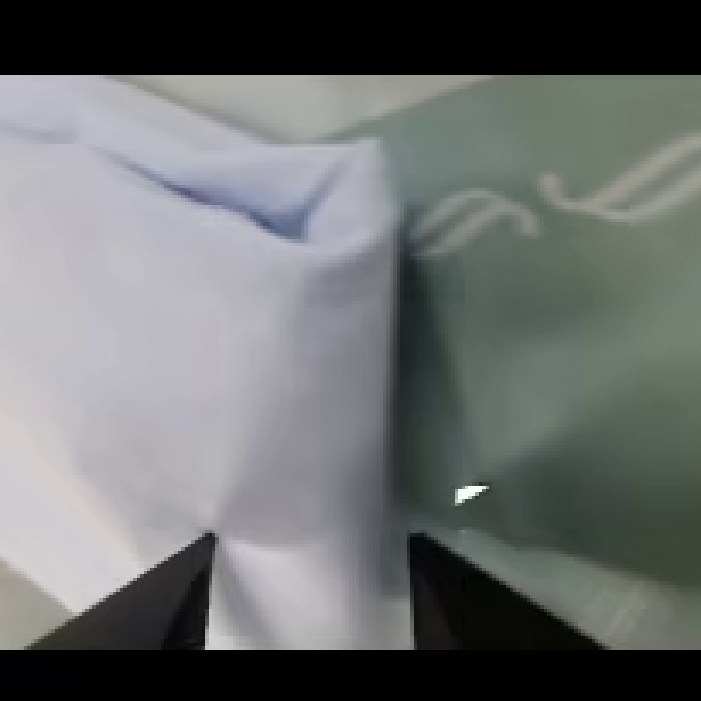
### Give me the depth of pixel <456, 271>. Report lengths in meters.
around 0.140 m

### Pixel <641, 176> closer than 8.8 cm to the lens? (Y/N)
N

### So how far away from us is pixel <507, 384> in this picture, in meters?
around 0.144 m

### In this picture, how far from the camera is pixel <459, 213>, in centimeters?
around 13.4 cm

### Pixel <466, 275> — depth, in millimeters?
around 139 mm

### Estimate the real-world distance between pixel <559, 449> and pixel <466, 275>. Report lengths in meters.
around 0.036 m

